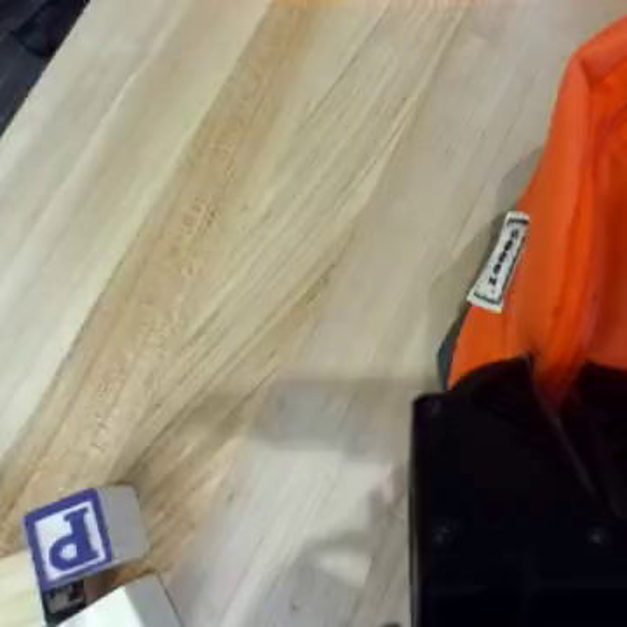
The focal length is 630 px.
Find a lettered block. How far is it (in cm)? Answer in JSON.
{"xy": [84, 532], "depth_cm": 23.5}
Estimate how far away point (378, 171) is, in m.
0.29
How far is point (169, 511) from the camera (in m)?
0.27
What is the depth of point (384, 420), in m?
0.27
